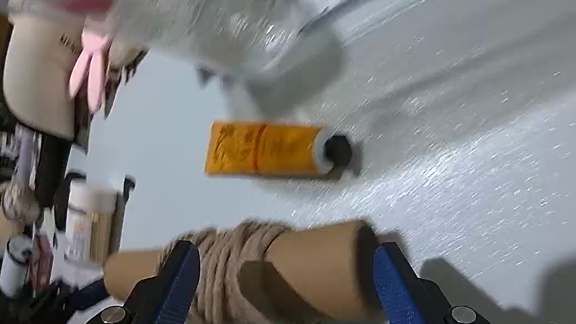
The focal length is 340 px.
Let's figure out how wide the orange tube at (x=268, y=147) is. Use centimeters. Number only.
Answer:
2.7
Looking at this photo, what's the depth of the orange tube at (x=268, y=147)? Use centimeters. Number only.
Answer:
17.4
